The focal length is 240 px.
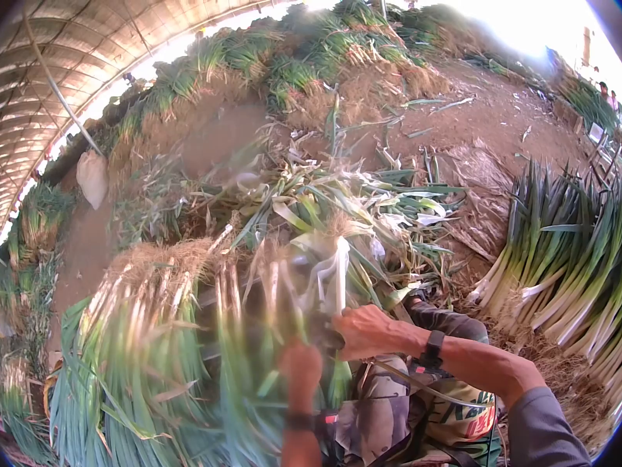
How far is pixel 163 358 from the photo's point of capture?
0.480 meters

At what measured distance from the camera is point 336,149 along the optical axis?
1264 millimetres

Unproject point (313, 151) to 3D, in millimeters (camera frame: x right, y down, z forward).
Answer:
(19, -470, 1325)

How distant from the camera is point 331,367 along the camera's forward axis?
456 mm

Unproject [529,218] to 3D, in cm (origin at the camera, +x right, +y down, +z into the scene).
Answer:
(83.9, -6.9, 62.9)

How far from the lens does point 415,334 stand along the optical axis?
0.318 meters

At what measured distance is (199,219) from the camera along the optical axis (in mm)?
1181

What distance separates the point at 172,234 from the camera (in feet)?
3.873

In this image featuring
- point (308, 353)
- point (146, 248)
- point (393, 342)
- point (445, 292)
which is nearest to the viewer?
point (393, 342)

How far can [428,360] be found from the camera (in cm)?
29.0

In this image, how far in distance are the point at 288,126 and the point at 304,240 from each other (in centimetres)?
109.9

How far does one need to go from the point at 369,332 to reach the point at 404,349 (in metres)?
0.063

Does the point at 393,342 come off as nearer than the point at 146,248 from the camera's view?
Yes

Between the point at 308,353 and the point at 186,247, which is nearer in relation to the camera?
the point at 308,353

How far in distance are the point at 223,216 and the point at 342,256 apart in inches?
31.19

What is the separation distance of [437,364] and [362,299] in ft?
0.945

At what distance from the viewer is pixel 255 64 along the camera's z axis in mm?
1698

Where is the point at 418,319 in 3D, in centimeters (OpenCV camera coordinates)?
(31.1, 24.4, 60.8)

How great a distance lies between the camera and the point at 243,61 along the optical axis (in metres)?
1.707

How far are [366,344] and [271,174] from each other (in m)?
0.998

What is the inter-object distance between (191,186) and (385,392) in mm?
1408

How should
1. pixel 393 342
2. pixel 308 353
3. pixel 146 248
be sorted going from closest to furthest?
pixel 393 342
pixel 308 353
pixel 146 248
